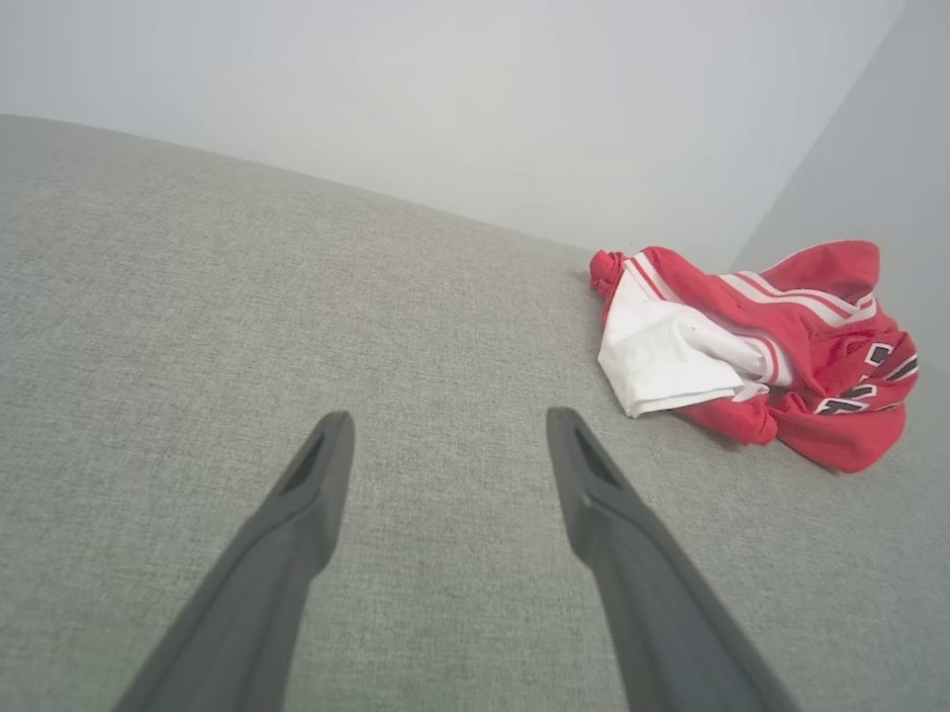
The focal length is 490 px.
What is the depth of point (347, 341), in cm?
25.4
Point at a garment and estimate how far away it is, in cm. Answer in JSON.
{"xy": [816, 354], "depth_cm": 28.2}
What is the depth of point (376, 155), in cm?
60.7
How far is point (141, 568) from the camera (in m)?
0.157
